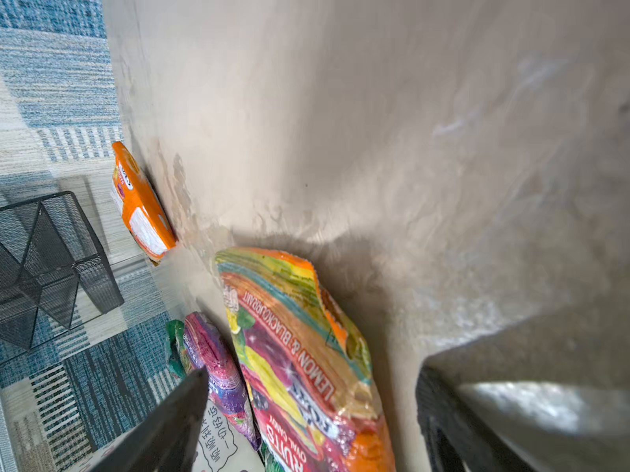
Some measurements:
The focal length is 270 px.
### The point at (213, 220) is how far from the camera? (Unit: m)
0.212

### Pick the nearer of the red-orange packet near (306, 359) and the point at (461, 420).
point at (461, 420)

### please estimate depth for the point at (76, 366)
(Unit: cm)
66.2

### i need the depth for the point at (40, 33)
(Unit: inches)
11.2

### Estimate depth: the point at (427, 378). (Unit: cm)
8.7

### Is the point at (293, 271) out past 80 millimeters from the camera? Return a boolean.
True

